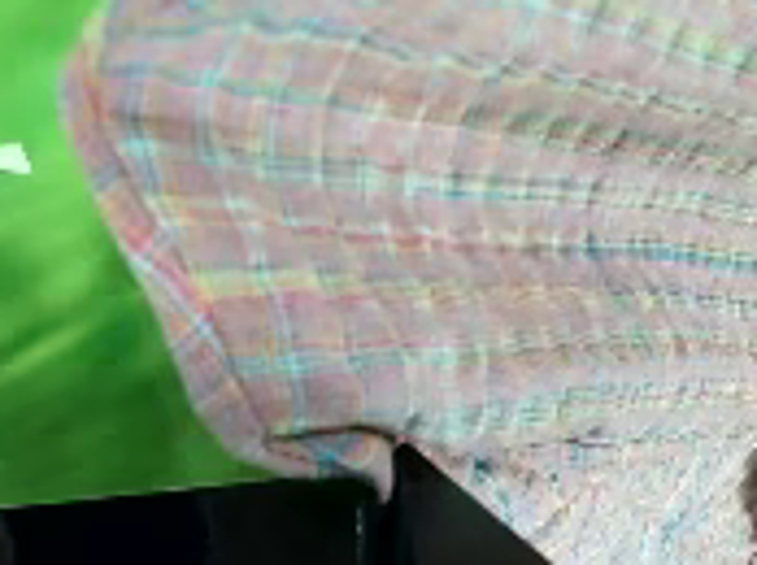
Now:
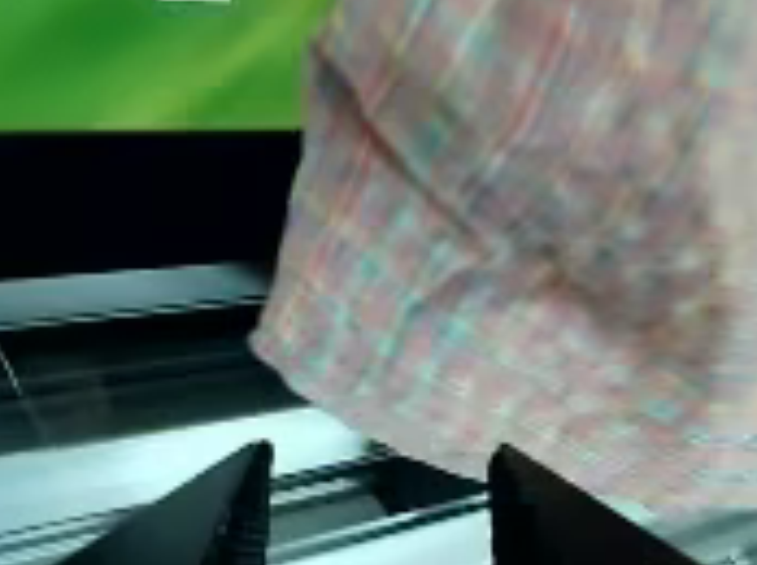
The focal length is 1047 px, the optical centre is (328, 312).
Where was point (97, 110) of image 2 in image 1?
out of view
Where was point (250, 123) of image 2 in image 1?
[133, 496]
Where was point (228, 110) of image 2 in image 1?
[113, 487]
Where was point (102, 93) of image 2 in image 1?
out of view
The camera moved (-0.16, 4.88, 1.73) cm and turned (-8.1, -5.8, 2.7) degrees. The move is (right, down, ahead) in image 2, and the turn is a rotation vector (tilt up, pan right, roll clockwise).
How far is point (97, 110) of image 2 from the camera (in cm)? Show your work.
Match in image 1: out of view, so can't triangulate
Depth by eye ≈ 20.1 cm
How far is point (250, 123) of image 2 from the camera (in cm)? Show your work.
Match in image 1: (133, 496)
Lens distortion: small
Corrected for the turn = (133, 496) rotated by (8.1, 5.8, -2.7) degrees = (248, 351)
Shift in y = 351 − 123 = 228 px
Pixels from centre = 351 − 312 = 39 px
Depth = (focal length × move down − pixels from centre × move ahead) / shift = (1047 × 4.88 − 39 × 1.73) / 228 = (5109.36 − 67.47) / 228 = 5041.89 / 228 = 22.1 cm
